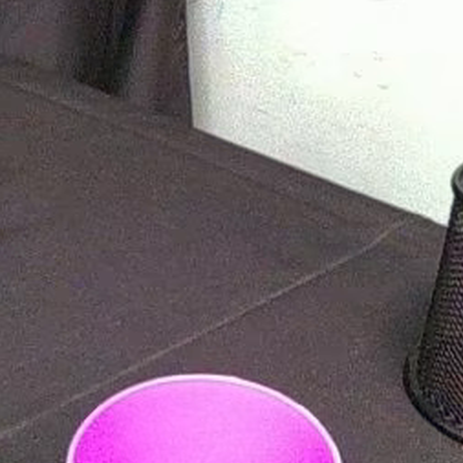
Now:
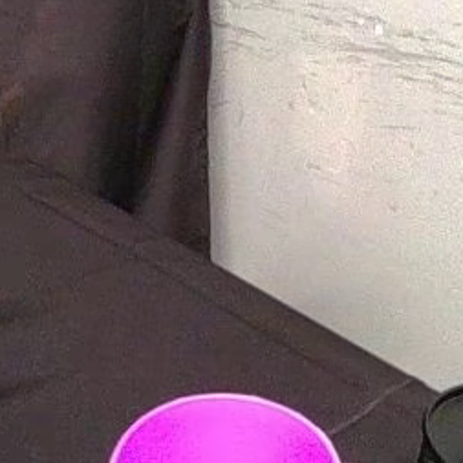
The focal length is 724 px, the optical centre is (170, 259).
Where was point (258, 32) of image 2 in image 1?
out of view
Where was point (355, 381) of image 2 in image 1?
[359, 220]
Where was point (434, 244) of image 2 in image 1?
[428, 120]
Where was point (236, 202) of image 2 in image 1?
[218, 102]
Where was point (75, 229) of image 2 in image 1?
[51, 106]
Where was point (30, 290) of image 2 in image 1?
[4, 155]
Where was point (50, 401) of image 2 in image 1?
[29, 245]
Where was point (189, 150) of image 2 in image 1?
[167, 46]
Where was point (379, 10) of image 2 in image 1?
out of view
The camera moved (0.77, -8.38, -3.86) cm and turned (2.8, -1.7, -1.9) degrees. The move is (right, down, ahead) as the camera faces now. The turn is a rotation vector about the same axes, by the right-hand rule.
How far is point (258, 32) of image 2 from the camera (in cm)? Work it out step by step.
Same point in image 1: out of view, so can't triangulate
Depth by eye ≈ 94.2 cm
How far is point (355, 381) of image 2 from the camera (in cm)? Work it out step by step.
Same point in image 1: (359, 220)
Lens distortion: small
Corrected for the turn = (359, 220) rotated by (-2.8, 1.7, 1.9) degrees = (382, 262)
Parallax in y = 262 - 381 = -119 px
Pixels from centre = 262 - 259 = 3 px
Depth = (focal length × move down - pixels from centre × move ahead) / parallax = (724 × (-8.38) - 3 × (-3.86)) / (-119) = (-6067.12 - (-11.58)) / (-119) = -6055.54 / (-119) = 50.9 cm
